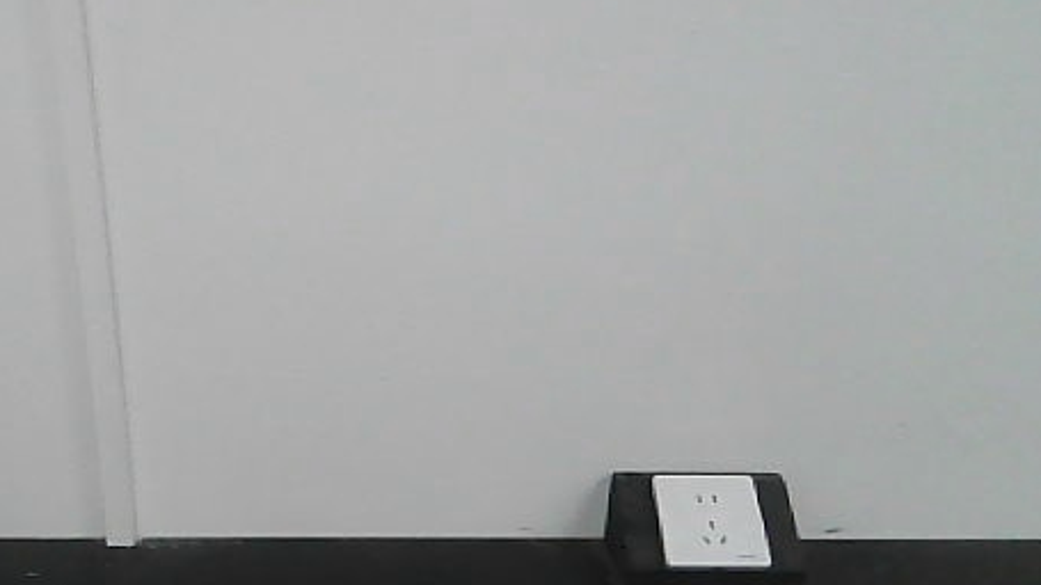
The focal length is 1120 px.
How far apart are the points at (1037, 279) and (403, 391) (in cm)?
52.4
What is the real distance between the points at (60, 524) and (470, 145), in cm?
49.0
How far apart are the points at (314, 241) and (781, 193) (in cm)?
37.4
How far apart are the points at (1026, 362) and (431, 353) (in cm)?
50.2
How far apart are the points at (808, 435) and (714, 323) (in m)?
0.144
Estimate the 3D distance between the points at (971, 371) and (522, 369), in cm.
38.0
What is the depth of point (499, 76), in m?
0.848
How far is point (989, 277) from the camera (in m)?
0.917
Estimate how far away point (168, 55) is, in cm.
84.6
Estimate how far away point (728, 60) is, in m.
0.853
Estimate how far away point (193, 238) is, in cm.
90.3
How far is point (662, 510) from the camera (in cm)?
95.0
